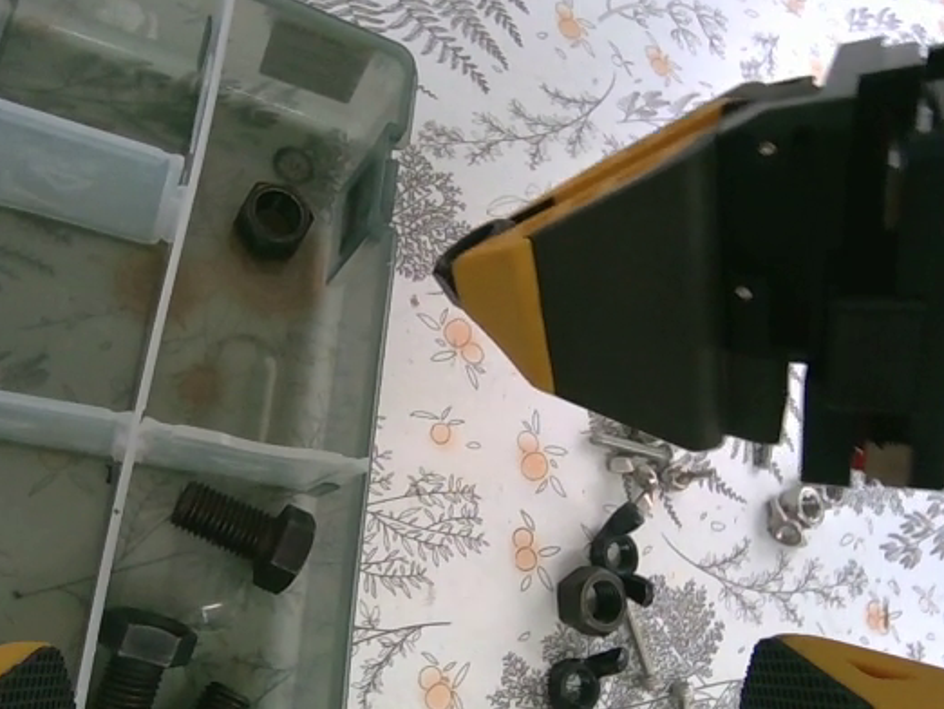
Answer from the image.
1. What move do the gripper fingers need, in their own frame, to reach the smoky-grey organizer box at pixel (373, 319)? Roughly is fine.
1 cm left; 0 cm up; 14 cm forward
